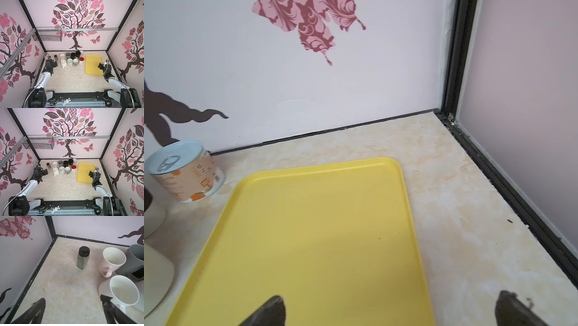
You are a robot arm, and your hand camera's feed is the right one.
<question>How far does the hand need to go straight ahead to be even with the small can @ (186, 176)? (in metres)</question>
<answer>0.228 m.</answer>
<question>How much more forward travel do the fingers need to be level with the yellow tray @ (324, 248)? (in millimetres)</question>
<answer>149 mm.</answer>
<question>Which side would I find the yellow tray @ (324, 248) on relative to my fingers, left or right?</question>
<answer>Left.</answer>
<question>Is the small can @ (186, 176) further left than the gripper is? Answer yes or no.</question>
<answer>Yes.</answer>
